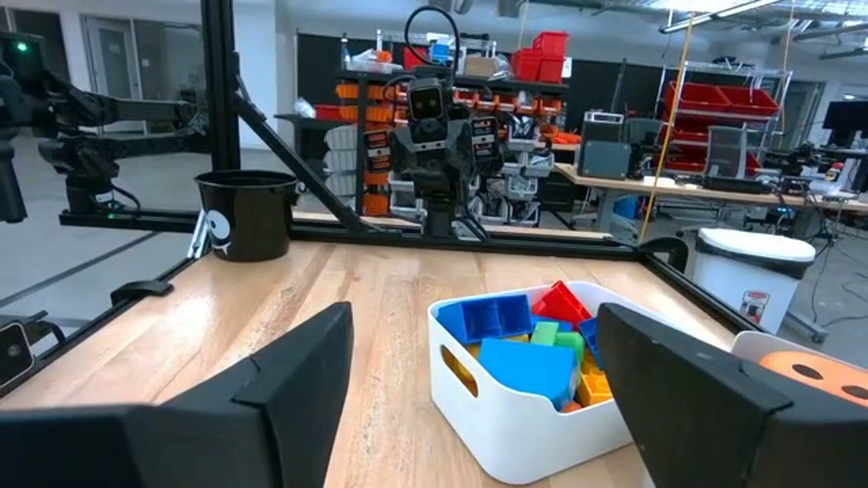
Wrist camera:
Lining the jaws up with the small blue plastic brick at (532, 368) requires a translation of 0.053 metres to the right and 0.125 metres down.
Along the gripper's pointing direction, the small blue plastic brick at (532, 368) lies ahead of the fingertips by 0.153 metres.
